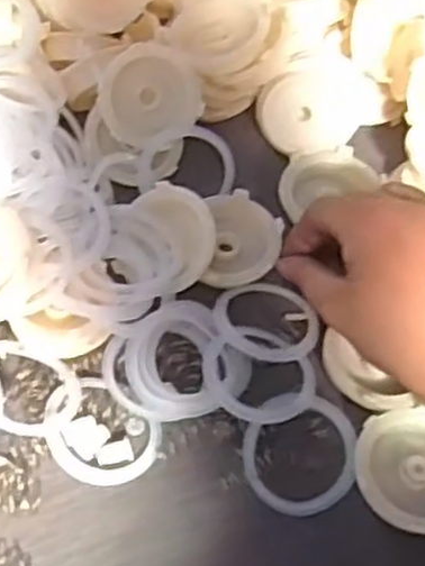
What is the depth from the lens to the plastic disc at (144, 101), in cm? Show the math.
Opposite edges: (96, 104), (204, 104)
Physical size across the view ≈ 5.8 cm
Apparent size = 204 - 96 = 108 px
Focal length ≈ 820 px
Distance = focal length * physical size / apparent size = 820 * 5.8 / 108 = 44.0 cm
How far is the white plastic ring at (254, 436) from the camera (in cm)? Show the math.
Opposite edges: (313, 396), (313, 515)
Physical size across the view ≈ 5.3 cm
Apparent size = 515 - 396 = 119 px
Distance = focal length * physical size / apparent size = 820 * 5.3 / 119 = 36.5 cm
